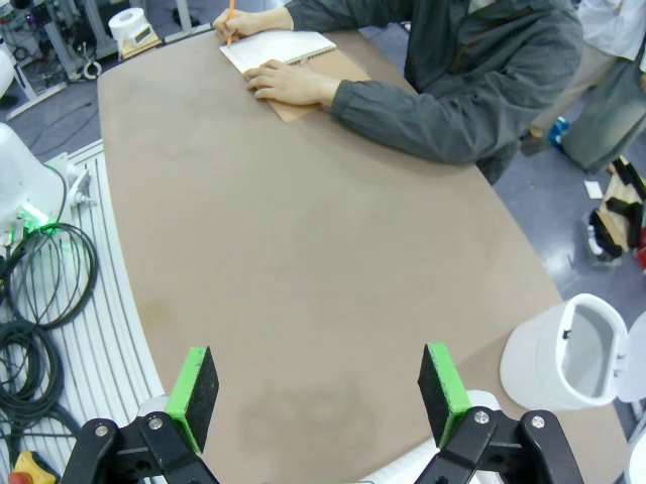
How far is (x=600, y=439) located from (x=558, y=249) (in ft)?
4.61

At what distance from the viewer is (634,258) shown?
160.4cm

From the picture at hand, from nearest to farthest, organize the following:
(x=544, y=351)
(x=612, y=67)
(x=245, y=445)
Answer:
(x=544, y=351)
(x=245, y=445)
(x=612, y=67)

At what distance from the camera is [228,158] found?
22.46 inches

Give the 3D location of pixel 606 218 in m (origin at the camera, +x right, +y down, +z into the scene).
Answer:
(1.506, -0.181, 1.528)

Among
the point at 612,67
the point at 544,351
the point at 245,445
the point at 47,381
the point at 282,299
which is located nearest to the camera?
the point at 544,351

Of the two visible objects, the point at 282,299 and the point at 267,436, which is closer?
the point at 267,436

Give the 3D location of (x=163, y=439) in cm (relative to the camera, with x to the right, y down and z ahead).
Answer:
(-4.3, 5.1, 8.4)

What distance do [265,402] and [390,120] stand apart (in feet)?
1.47

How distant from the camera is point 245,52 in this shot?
0.68 metres

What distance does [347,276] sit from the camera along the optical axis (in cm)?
50.4

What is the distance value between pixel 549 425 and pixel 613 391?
0.40 meters

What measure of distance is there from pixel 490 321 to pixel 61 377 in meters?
0.73

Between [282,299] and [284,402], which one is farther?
[282,299]

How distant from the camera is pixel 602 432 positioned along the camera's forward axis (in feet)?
1.38

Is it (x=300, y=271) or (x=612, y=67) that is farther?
(x=612, y=67)

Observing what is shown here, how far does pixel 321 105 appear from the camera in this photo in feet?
2.06

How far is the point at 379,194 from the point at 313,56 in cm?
35.6

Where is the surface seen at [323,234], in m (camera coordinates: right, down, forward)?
(0.001, -0.026, 0.527)

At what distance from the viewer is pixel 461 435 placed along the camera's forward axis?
0.08 metres

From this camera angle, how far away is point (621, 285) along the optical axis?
1533 millimetres

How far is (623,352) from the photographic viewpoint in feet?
1.10

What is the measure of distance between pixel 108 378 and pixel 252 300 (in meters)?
0.33
